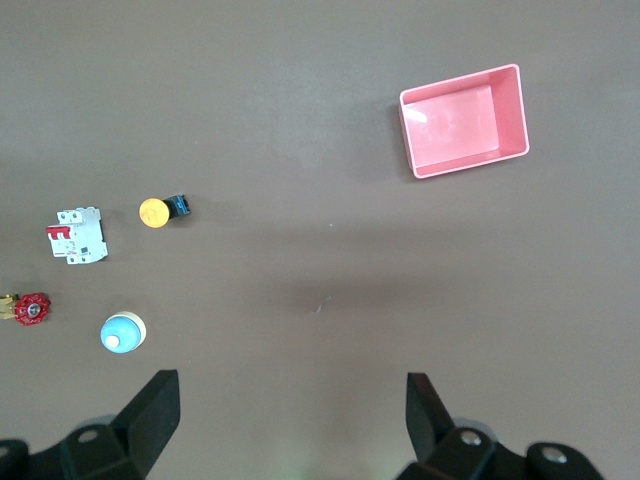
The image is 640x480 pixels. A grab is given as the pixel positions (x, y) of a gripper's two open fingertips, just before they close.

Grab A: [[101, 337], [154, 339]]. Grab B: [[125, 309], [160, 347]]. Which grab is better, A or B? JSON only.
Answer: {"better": "A", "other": "slips"}

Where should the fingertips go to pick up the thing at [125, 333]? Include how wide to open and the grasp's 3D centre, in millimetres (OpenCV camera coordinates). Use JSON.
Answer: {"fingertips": [[108, 311], [143, 349]], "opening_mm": 82, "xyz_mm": [-315, 143, 617]}

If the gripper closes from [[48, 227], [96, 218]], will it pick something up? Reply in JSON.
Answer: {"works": true}

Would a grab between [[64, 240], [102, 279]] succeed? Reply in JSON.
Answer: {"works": false, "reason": "finger_hits_object"}

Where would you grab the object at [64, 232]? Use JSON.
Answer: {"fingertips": [[58, 260], [108, 259]]}

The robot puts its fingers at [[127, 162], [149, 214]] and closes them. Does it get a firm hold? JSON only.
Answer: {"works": false, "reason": "finger_hits_object"}

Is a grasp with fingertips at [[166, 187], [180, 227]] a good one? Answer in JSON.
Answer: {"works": true}

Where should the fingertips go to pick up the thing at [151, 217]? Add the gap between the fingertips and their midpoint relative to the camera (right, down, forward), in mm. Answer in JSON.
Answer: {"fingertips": [[156, 190], [171, 230]], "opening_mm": 58, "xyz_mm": [-220, -43, 534]}

